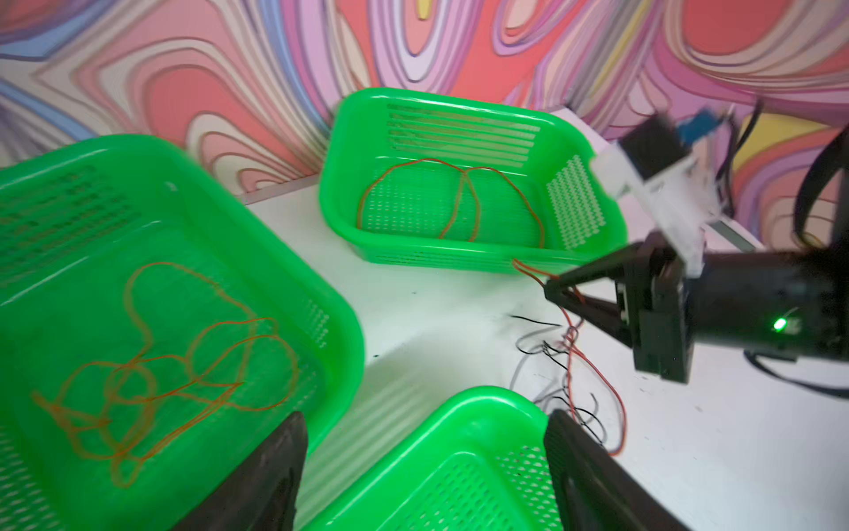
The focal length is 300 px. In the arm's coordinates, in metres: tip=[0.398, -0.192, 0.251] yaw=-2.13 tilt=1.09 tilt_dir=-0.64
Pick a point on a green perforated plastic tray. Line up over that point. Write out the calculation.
Green perforated plastic tray: at (464, 476)
Going straight down, the gripper lands at: (391, 463)
Error right in the picture ≈ 0.079 m
Error up in the picture ≈ -0.005 m
Picture right, in the arm's axes = (cos(yaw), sin(yaw)) = (cos(-2.13), sin(-2.13)) = (-0.531, -0.848)
Picture up, in the arm's axes = (-sin(yaw), cos(yaw)) = (0.848, -0.531)
Move = error right × picture right + error up × picture up = 0.079 × (-0.531, -0.848) + (-0.005) × (0.848, -0.531) = (-0.046, -0.064) m
Target = tip + move = (0.398, -0.192) + (-0.046, -0.064) = (0.352, -0.256) m
Length of the move = √((-0.046)² + (-0.064)²) = 0.079 m
Lined up to begin with (within 0.02 m)? 0.079 ≥ 0.02, so no
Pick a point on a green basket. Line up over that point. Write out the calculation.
Green basket: at (110, 205)
Going straight down, the gripper lands at: (391, 463)
Error right in the picture ≈ -0.326 m
Error up in the picture ≈ 0.229 m
Picture right, in the arm's axes = (cos(yaw), sin(yaw)) = (cos(-2.13), sin(-2.13)) = (-0.531, -0.848)
Picture up, in the arm's axes = (-sin(yaw), cos(yaw)) = (0.848, -0.531)
Move = error right × picture right + error up × picture up = -0.326 × (-0.531, -0.848) + 0.229 × (0.848, -0.531) = (0.367, 0.155) m
Target = tip + move = (0.398, -0.192) + (0.367, 0.155) = (0.765, -0.037) m
Length of the move = √(0.367² + 0.155²) = 0.398 m
Lined up to begin with (within 0.02 m)? 0.398 ≥ 0.02, so no
